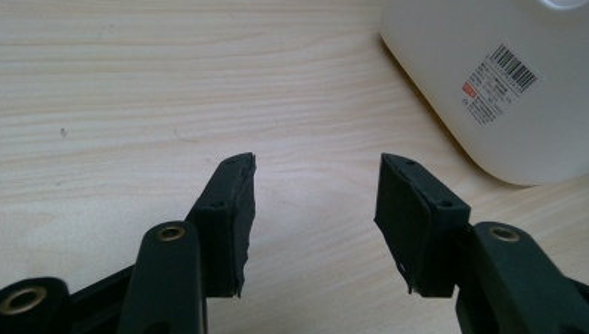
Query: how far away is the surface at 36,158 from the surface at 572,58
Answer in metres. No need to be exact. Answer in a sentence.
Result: The 3D distance between the surface at 572,58 and the surface at 36,158 comes to 0.23 m.
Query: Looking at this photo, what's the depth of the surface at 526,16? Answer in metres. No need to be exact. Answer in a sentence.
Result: Along the camera's viewing axis, the surface at 526,16 is 0.14 m out.
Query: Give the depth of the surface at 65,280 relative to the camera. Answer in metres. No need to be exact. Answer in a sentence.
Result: The camera's distance to the surface at 65,280 comes out to 0.12 m.
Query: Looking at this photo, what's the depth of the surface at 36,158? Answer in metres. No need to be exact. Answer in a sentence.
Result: The depth at the surface at 36,158 is 0.14 m.
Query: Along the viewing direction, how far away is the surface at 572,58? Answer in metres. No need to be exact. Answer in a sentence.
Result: From the viewpoint of this photo, the surface at 572,58 is 0.13 m away.
